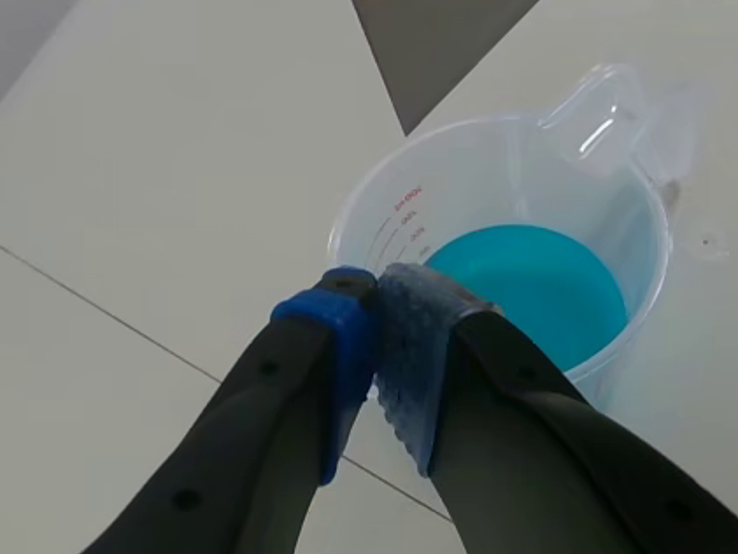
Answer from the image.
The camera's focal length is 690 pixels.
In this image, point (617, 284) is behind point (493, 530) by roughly fourteen centimetres.
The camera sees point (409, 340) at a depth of twelve centimetres.
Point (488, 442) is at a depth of ten centimetres.
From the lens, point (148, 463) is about twenty-nine centimetres away.
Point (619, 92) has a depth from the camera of twenty-two centimetres.
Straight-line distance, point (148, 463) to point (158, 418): two centimetres.
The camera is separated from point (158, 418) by thirty centimetres.
